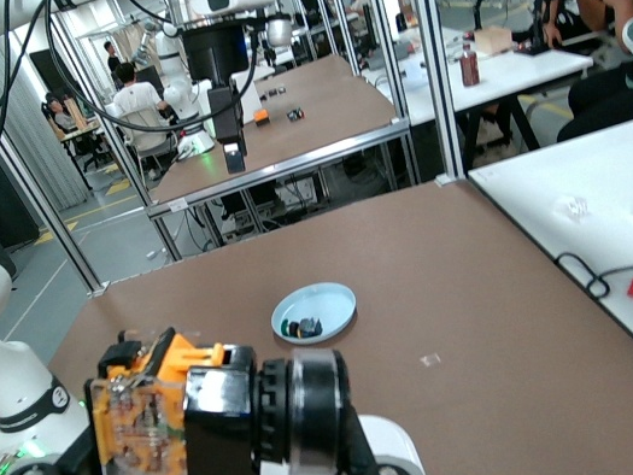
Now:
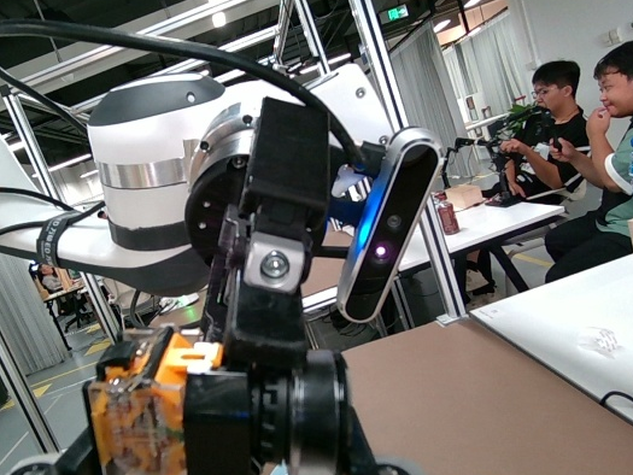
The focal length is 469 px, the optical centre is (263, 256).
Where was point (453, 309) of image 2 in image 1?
[452, 169]
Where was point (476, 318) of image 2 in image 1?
[472, 180]
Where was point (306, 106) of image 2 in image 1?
moved
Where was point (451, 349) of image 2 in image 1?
[443, 208]
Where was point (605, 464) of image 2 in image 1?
[539, 309]
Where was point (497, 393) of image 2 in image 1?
[472, 250]
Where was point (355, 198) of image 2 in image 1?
moved
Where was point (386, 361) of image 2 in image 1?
[384, 216]
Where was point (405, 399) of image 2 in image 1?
[394, 251]
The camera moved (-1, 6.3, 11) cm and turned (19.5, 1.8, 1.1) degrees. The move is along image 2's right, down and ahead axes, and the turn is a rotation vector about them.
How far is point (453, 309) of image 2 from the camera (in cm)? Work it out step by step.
Same point in image 1: (452, 169)
Lens distortion: small
Corrected for the turn = (452, 169) rotated by (-19.5, -1.8, -1.1) degrees = (434, 327)
Shift in x = 434 - 453 = -19 px
Pixels from centre = 434 - 263 = 171 px
Depth = (focal length · move right - pixels from centre · move ahead) / shift = (469 · (-1) - 171 · 11) / (-19) = (-469 - 1881) / (-19) = -2350 / (-19) = 123.7 cm
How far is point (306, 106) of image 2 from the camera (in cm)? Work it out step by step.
Same point in image 1: it moved, so can't triangulate
Depth ≈ 18.9 cm
